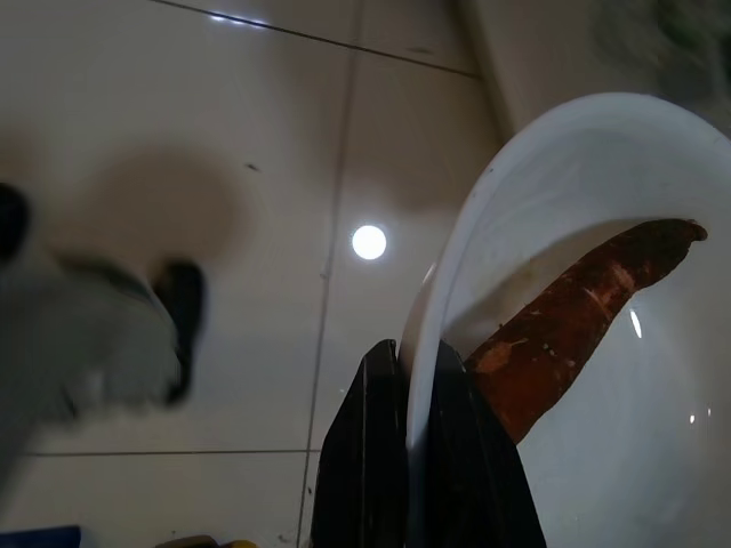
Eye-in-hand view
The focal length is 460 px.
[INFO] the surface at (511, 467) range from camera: 7cm
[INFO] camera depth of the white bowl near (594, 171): 13cm
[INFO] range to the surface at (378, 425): 7cm
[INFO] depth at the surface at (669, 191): 14cm
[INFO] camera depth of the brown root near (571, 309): 12cm
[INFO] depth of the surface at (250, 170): 60cm
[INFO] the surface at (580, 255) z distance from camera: 14cm
